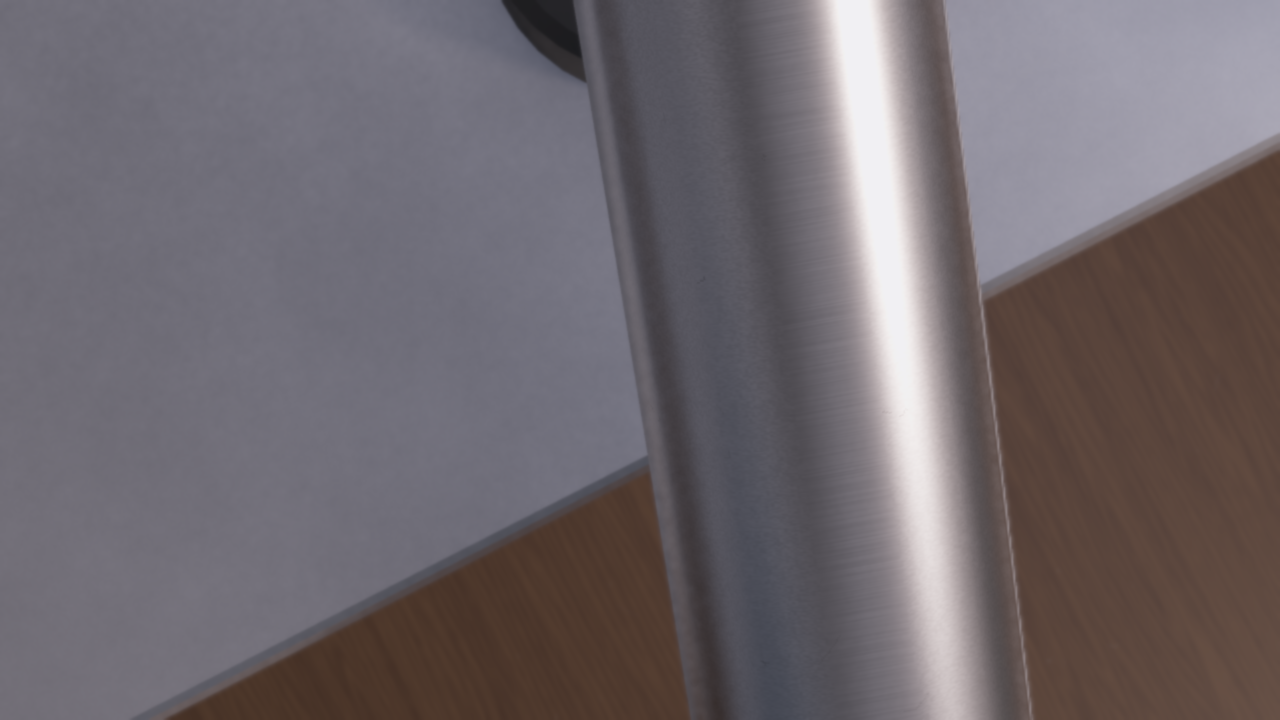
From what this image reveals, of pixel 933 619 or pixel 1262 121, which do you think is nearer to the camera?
pixel 933 619

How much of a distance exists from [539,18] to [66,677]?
0.644 feet

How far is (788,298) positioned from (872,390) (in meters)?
0.018

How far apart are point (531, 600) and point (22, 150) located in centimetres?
92.6

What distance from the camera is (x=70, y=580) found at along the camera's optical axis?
0.710 m

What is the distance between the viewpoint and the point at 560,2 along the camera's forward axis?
2.265ft

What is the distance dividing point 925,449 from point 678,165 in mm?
54

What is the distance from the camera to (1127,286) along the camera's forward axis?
5.392 feet

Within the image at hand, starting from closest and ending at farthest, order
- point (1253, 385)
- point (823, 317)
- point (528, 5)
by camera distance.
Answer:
point (823, 317), point (528, 5), point (1253, 385)

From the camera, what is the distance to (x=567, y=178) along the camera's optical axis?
2.366 feet

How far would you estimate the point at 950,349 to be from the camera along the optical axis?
0.407 meters

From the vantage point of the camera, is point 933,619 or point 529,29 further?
point 529,29

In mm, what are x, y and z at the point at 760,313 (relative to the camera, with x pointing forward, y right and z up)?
(397, 16, 6)

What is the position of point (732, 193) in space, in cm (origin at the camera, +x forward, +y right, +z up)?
(39.2, 1.2, 2.2)

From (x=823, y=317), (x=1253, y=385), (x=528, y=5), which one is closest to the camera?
(x=823, y=317)

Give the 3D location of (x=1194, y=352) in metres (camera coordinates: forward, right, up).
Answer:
(1.639, 0.312, 0.004)

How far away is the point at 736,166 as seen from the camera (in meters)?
0.391

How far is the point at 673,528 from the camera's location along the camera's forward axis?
42.4 cm

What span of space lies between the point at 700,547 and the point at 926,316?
0.048m

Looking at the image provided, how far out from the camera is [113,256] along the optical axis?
2.360 ft

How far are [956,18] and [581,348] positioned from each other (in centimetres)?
12.4

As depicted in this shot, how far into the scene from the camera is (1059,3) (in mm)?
726
